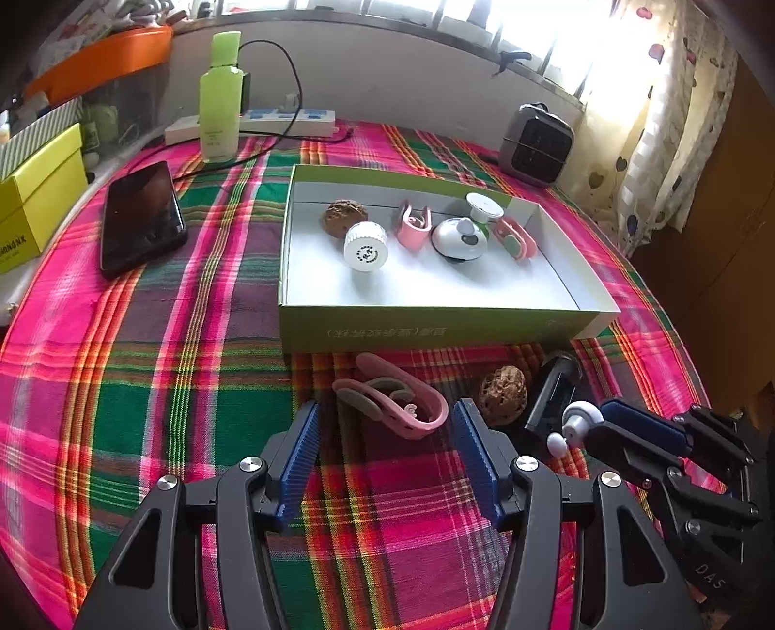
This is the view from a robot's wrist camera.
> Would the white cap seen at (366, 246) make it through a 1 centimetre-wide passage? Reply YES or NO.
NO
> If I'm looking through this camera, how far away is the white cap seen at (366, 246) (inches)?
Depth: 6.7 inches.
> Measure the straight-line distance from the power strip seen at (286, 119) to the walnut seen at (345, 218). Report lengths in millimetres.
It's about 264 millimetres.
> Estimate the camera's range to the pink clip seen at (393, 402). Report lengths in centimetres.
12.4 centimetres from the camera.
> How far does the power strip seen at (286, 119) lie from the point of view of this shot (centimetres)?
Its depth is about 31.0 centimetres.
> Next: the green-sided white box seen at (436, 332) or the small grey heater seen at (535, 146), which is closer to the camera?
The green-sided white box is nearer the lens.
